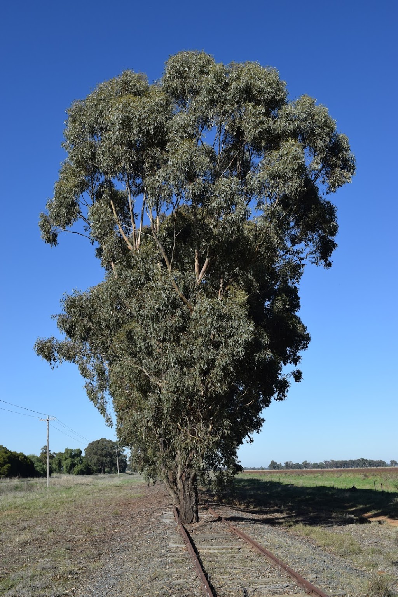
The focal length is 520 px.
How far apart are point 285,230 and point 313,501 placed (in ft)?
56.5

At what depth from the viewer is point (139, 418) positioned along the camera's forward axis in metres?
16.1

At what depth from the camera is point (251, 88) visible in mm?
17281

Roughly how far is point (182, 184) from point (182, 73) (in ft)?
15.5

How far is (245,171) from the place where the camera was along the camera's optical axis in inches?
749

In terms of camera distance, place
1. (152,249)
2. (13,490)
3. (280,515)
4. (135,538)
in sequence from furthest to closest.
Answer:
(13,490)
(280,515)
(152,249)
(135,538)

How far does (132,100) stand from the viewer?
17047 millimetres

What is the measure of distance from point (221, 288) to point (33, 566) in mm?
9846

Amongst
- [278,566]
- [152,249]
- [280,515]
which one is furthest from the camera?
[280,515]

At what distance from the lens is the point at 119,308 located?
717 inches

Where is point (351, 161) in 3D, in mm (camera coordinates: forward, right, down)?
(18906, 5525, -4960)

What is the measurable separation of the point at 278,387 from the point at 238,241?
704 cm

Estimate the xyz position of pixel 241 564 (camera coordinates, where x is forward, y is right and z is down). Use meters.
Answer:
(9.99, 0.82, 5.10)

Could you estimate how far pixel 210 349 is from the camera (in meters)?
14.9

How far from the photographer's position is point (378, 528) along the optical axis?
1758cm

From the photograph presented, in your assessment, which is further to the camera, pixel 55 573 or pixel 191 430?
pixel 191 430

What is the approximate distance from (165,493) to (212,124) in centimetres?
2406

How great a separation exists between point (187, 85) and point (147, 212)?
14.9 ft

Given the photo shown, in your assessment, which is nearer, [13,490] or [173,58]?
[173,58]

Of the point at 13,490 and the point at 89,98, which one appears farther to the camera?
the point at 13,490

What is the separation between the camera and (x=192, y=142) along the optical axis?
16047 mm

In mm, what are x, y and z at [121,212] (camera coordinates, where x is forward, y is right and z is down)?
(20609, -3053, -3423)

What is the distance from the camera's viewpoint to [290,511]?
79.2ft
